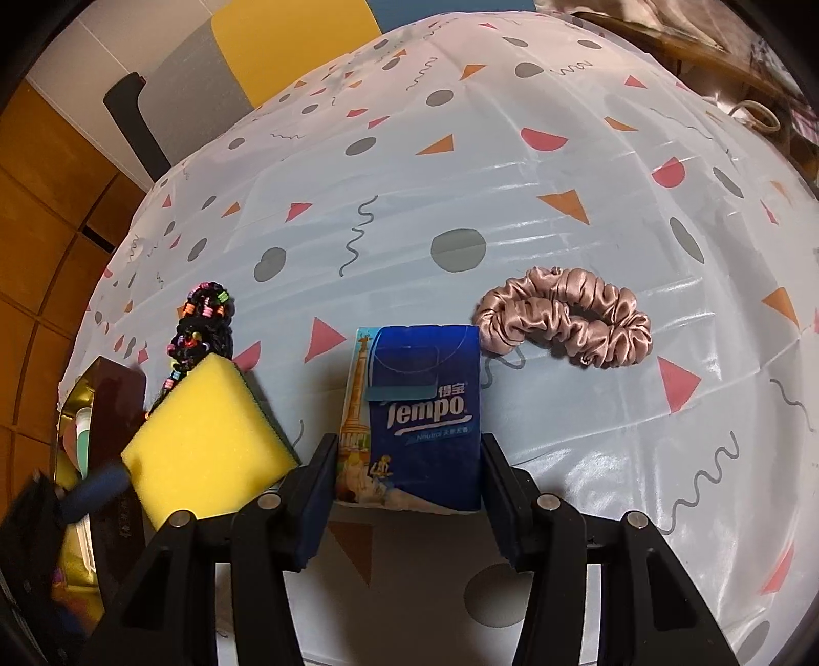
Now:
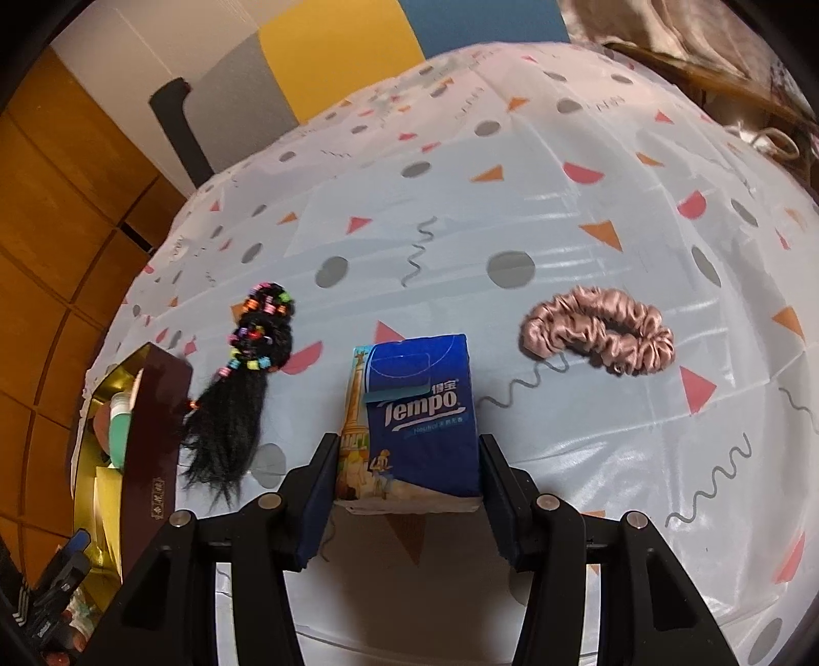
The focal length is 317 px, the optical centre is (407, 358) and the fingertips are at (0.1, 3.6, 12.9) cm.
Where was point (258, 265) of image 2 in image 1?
[201, 262]
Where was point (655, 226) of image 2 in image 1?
[628, 196]
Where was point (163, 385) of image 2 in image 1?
[121, 396]
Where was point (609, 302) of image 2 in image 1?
[574, 284]
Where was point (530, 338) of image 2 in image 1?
[482, 335]
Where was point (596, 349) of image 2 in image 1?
[558, 337]
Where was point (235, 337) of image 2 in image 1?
[172, 346]
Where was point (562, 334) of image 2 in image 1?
[517, 324]
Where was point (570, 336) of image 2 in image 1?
[528, 325]
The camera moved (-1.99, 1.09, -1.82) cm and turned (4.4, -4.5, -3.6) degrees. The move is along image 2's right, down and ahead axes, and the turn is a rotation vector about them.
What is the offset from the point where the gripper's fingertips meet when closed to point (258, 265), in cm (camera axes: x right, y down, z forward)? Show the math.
Same point in image 1: (201, 262)
Lens distortion: too large to triangulate
Depth by eye ≈ 29.4 cm
Right of the camera ≈ -15.5 cm
Down from the camera ≈ -9.6 cm
Offset = (right, down, depth) - fingertips = (-15.5, -9.6, 29.4) - (0.1, 3.6, 12.9) = (-15.6, -13.2, 16.5) cm
If I closed now, would that point be between the fingertips? no
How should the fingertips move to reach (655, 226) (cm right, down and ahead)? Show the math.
Same point in image 1: (628, 196)
Lens distortion: too large to triangulate
Depth by eye ≈ 15.0 cm
Right of the camera ≈ 16.9 cm
Down from the camera ≈ -8.9 cm
Offset = (right, down, depth) - fingertips = (16.9, -8.9, 15.0) - (0.1, 3.6, 12.9) = (16.8, -12.5, 2.1) cm
If I closed now, would that point be between the fingertips? no
